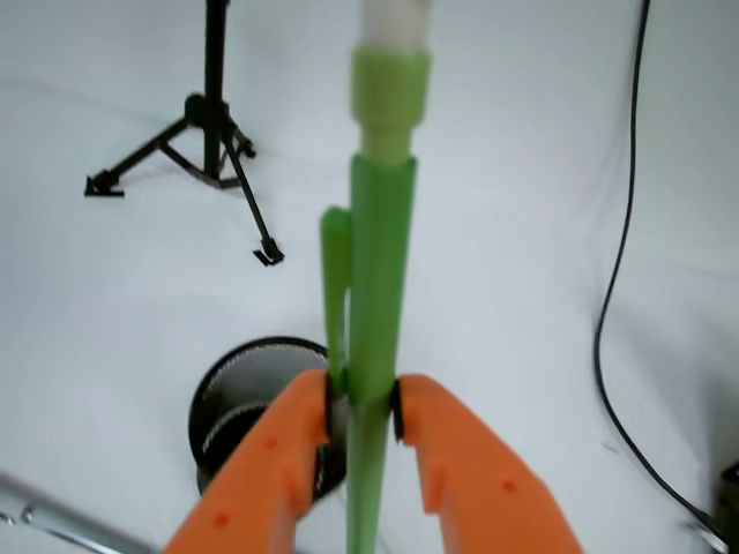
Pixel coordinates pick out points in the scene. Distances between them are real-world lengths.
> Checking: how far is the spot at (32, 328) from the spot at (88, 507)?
5.4 inches
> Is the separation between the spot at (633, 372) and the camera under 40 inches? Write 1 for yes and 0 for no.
1
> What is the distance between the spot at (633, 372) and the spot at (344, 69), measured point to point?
Approximately 19.1 inches.
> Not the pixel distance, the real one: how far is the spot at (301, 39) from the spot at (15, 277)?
They're about 13.0 inches apart.
